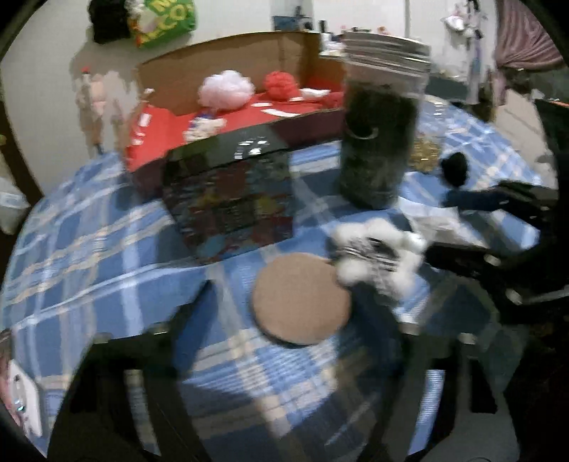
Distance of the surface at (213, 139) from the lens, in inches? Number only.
4.5
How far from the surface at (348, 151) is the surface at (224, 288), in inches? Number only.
4.8
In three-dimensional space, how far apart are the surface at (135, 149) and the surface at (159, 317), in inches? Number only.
7.3
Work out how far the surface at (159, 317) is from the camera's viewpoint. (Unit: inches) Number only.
4.4
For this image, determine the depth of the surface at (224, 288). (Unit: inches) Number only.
4.9
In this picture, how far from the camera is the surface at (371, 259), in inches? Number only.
4.4
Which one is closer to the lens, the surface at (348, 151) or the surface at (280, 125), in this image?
surface at (348, 151)
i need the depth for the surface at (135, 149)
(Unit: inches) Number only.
7.6
